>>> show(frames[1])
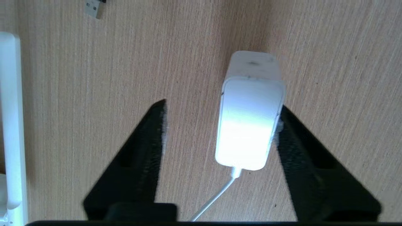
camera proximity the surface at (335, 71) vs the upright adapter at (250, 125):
upright adapter at (250, 125)
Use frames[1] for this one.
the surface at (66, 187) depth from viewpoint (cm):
20.5
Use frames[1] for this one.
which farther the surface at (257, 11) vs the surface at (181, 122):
surface at (181, 122)
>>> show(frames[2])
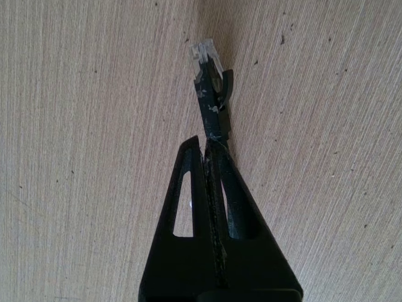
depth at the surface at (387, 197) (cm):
13.4
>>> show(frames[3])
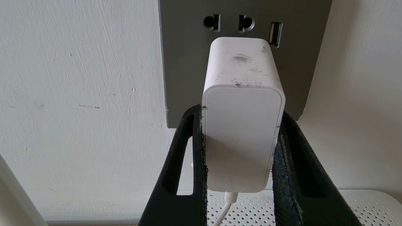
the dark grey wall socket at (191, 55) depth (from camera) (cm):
15.5
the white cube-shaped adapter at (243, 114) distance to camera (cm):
10.3
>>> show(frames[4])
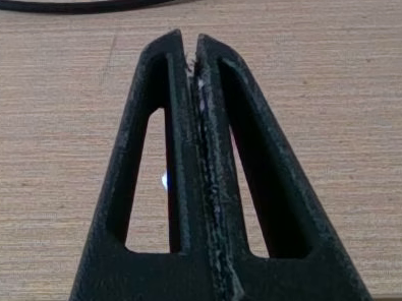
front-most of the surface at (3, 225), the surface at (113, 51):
surface at (3, 225)
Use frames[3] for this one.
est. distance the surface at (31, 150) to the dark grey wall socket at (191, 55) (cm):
14.4
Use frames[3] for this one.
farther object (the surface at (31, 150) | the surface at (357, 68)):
surface at (31, 150)
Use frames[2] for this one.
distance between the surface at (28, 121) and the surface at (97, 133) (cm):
4.1
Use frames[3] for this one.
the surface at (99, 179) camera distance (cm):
22.0
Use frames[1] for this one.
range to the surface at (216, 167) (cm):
17.6
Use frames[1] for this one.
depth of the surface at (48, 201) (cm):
21.1
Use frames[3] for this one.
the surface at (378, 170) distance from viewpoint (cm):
21.1
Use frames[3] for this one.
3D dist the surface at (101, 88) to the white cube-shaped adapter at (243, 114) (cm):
10.8
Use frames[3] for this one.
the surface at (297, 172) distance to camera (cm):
9.0
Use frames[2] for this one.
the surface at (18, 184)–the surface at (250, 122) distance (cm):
13.4
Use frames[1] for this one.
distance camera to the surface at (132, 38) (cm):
17.0
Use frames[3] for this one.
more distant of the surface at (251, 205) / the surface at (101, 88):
surface at (251, 205)
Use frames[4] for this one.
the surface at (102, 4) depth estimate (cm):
31.0
